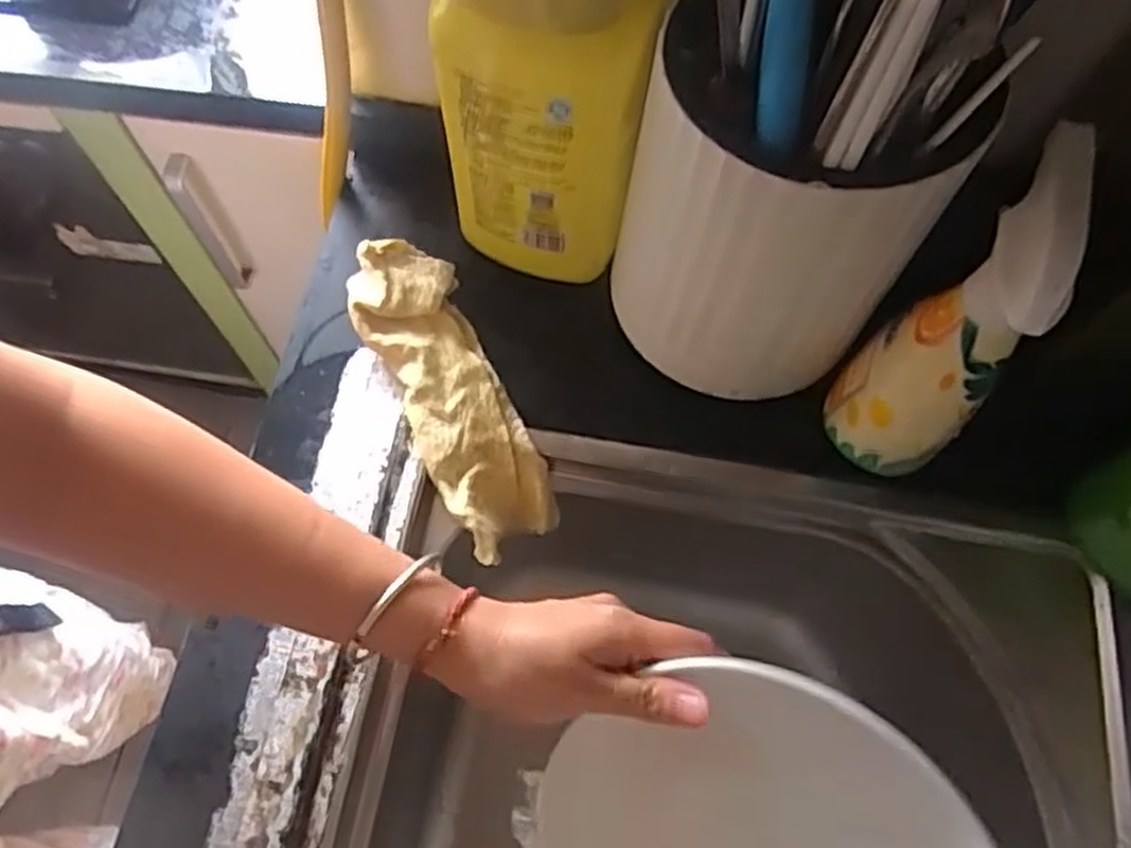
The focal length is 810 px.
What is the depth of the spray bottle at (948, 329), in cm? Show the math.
Endpoints: (1096, 146), (833, 446)
Physical size: about 19.8 cm
Size in the image = sqrt((1096 - 833)^2 + (446 - 146)^2) = 399 px
Depth = focal length * physical size / size in the image = 810 * 19.8 / 399 = 40.2 cm
